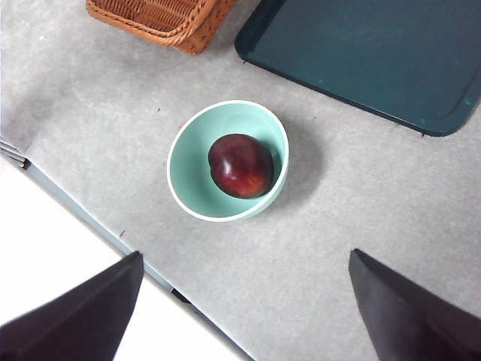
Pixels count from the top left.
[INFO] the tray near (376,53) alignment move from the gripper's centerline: Right 13.4 cm and up 6.7 cm
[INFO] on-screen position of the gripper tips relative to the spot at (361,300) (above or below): Above
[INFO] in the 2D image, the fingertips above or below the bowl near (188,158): Below
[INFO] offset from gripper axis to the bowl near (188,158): Left 6.0 cm and down 3.3 cm
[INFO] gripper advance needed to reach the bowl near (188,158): 22.6 cm
